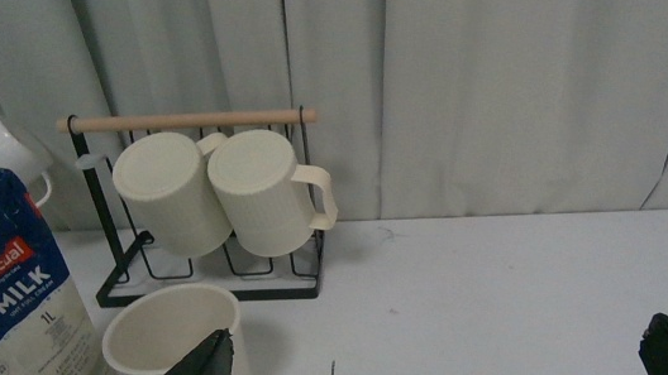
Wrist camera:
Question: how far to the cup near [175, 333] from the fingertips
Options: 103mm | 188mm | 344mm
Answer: 344mm

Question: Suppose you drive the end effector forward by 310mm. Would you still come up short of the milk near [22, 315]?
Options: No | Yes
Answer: No

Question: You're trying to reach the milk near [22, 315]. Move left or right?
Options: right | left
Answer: left

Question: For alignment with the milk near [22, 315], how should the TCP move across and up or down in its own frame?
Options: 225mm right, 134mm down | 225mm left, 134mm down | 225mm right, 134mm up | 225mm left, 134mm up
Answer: 225mm left, 134mm down

